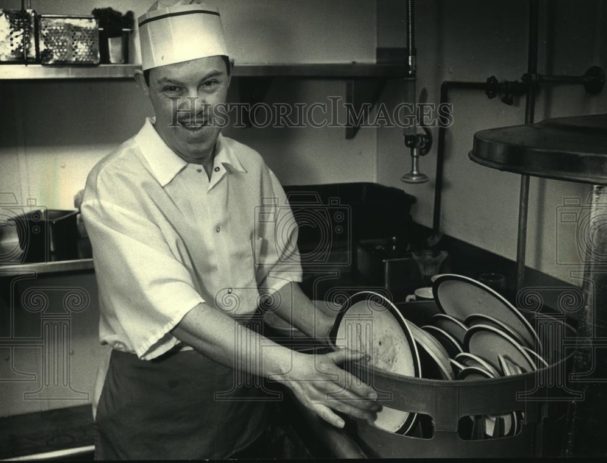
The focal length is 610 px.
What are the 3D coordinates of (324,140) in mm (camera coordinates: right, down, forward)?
(77, -341, 2277)

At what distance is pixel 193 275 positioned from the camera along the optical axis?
1296mm

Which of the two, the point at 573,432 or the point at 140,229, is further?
the point at 140,229

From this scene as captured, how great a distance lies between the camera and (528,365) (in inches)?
36.4

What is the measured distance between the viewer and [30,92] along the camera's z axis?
79.0 inches

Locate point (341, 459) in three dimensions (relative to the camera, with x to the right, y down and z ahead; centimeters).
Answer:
(6, 35, 94)

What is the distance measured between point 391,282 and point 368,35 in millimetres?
950

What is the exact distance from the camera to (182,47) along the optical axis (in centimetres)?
119

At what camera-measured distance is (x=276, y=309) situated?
1.41 m

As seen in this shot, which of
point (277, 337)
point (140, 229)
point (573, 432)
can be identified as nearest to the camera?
point (573, 432)

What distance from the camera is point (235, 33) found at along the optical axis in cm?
207

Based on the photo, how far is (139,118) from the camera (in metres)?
2.13

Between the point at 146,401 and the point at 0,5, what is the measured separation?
1.27m

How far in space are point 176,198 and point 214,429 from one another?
0.52m

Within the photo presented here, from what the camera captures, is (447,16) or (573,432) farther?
(447,16)

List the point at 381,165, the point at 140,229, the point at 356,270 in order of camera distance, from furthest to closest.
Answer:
the point at 381,165 > the point at 356,270 > the point at 140,229

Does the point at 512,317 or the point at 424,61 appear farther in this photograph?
the point at 424,61

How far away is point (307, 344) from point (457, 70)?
939 millimetres

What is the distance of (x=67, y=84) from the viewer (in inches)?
80.2

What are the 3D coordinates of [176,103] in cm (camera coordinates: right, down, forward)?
(-25, -25, 120)

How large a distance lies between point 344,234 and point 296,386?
1.08 m

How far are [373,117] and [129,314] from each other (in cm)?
141

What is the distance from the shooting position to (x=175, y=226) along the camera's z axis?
1.28 meters
